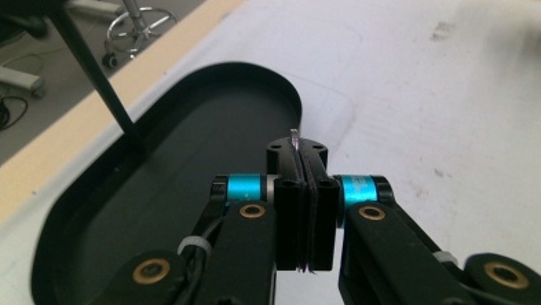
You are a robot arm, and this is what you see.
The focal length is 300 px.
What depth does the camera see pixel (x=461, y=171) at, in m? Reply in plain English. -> Pixel (x=461, y=171) sits 0.297 m from the camera.
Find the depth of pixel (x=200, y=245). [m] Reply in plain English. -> Pixel (x=200, y=245) lies at roughly 0.067 m from the camera.
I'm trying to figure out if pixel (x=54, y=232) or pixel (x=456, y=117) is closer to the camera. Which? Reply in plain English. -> From the camera's viewpoint, the closer of pixel (x=54, y=232) and pixel (x=456, y=117) is pixel (x=54, y=232).
